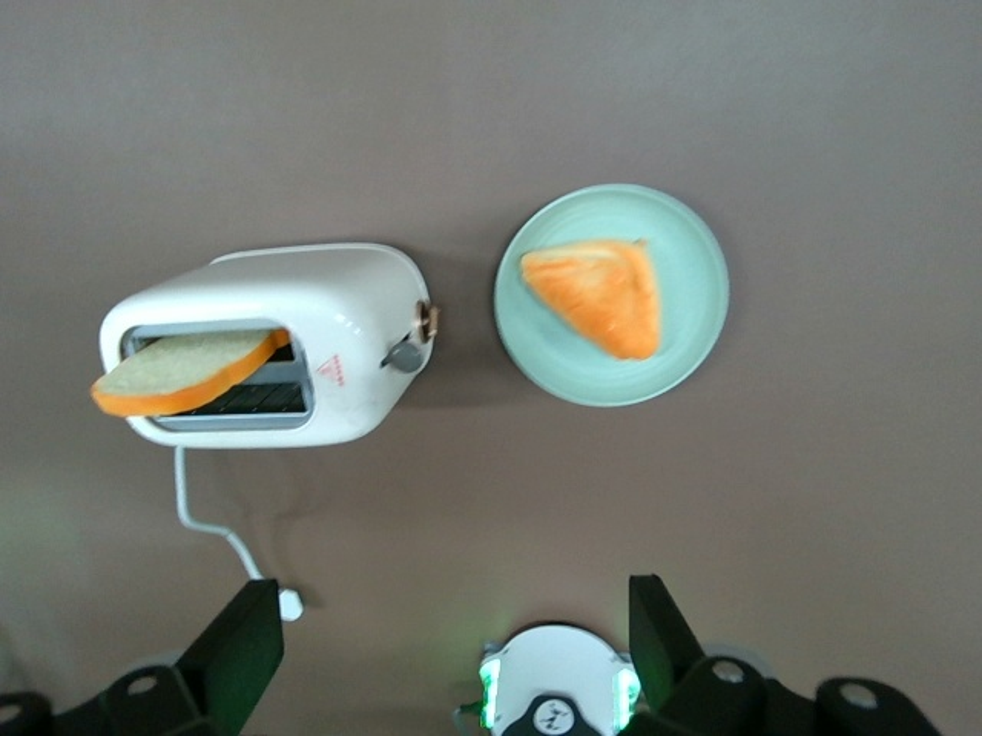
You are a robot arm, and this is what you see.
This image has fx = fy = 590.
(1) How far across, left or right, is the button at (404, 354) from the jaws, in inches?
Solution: From here, 2.4 inches to the left.
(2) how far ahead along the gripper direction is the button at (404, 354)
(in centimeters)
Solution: Around 28.2 centimeters to go.
